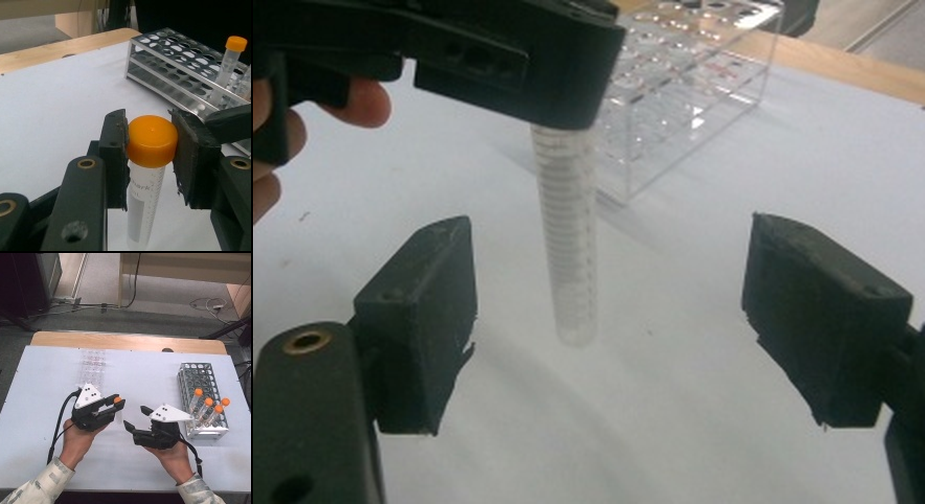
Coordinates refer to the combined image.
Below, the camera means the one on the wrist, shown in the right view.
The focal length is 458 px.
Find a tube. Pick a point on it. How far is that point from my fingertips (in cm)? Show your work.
Where the fingertips would meet: pixel (613, 278), depth ≈ 11.2 cm
Tube: pixel (571, 236), depth ≈ 13.6 cm
Forward = object depth − fingertip depth = 13.6 − 11.2 = 2.4 cm
Right of the fingertips ≈ -1.1 cm
Down from the fingertips ≈ -1.1 cm
Total distance = √(forward² + right² + down²) = √(2.4² + (-1.1)² + (-1.1)²) = 2.9 cm
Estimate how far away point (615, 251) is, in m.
0.258
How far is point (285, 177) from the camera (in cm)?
32.4
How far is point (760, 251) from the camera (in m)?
0.097
